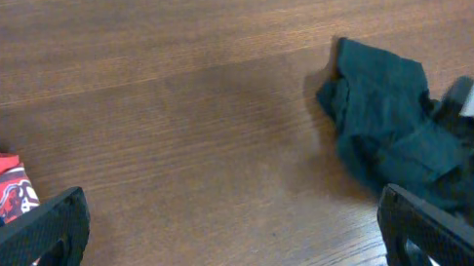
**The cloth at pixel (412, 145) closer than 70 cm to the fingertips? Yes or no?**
yes

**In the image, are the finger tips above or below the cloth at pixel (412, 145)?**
below

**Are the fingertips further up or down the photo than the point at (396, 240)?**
up

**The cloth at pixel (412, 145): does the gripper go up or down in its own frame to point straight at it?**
down

